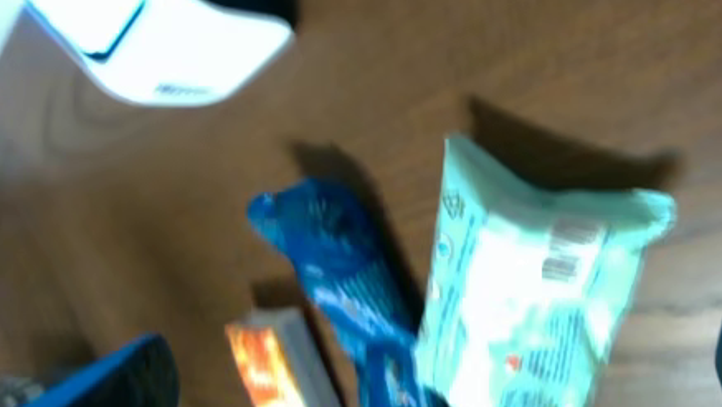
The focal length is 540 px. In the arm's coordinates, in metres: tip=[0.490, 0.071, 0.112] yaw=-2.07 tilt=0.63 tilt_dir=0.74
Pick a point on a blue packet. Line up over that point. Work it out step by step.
Blue packet: pixel (309, 219)
Spot straight below the gripper: (605, 221)
Gap right in the image ≈ -0.130 m
Gap up in the image ≈ -0.023 m
Image right, in the arm's axes = (cos(yaw), sin(yaw)) = (cos(-2.07), sin(-2.07)) = (-0.479, -0.878)
Image up, in the arm's axes = (-sin(yaw), cos(yaw)) = (0.878, -0.479)
Move = gap right × image right + gap up × image up = -0.130 × (-0.479, -0.878) + (-0.023) × (0.878, -0.479) = (0.042, 0.125) m
Goal = tip + move = (0.490, 0.071) + (0.042, 0.125) = (0.532, 0.196) m
Distance to move = √(0.042² + 0.125²) = 0.132 m
Already lined up (within 0.02 m)? 0.132 ≥ 0.02, so no
